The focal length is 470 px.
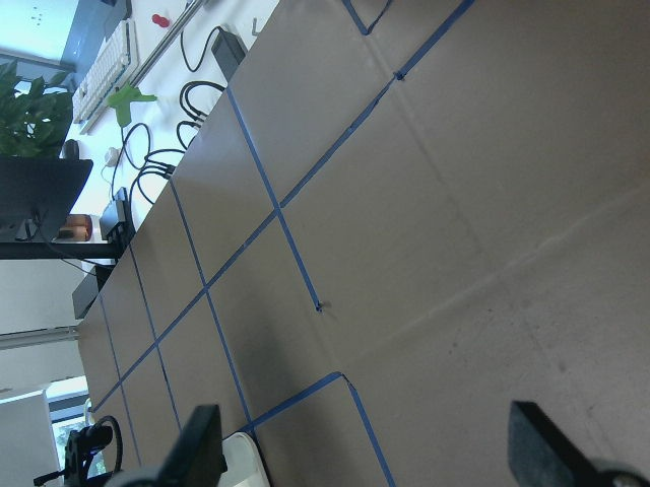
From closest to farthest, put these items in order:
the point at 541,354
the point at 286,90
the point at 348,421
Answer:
the point at 541,354 → the point at 348,421 → the point at 286,90

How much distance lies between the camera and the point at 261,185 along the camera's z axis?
69.3 centimetres

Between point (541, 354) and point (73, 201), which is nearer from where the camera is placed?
point (541, 354)

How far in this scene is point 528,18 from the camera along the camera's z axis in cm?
41.1

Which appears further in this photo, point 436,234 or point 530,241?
point 436,234

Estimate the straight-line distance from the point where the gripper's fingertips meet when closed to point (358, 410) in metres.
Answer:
0.434

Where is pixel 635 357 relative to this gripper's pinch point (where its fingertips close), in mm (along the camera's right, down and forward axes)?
(224, 30, 200)

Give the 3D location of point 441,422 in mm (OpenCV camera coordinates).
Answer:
(117, 184, 485)

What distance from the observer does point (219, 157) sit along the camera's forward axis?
773 mm

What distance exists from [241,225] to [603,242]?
1.660 feet

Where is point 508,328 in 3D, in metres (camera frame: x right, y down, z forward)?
(0.166, 0.078, 0.432)

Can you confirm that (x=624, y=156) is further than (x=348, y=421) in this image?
No

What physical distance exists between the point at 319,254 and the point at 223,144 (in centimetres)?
28.1

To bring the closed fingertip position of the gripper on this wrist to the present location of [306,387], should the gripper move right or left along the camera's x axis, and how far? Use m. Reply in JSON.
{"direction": "left", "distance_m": 0.040}

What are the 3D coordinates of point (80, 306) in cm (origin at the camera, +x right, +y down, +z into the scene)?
(-69.2, 17.9, 132.5)

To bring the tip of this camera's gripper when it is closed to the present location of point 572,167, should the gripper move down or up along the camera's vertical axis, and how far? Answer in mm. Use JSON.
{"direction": "up", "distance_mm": 120}

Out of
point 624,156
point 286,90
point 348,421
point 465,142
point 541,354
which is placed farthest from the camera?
point 286,90

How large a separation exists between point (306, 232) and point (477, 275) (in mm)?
249

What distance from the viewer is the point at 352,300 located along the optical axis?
1.870 ft

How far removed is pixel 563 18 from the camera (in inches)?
15.37

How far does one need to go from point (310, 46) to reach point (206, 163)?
0.955 ft

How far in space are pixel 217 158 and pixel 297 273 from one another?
0.266 meters

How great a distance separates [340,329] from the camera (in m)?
0.586

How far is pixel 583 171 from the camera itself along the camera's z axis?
0.383m

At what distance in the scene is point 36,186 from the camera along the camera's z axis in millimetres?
1012

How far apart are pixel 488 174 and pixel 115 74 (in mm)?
1096

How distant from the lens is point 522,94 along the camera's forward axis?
1.368ft
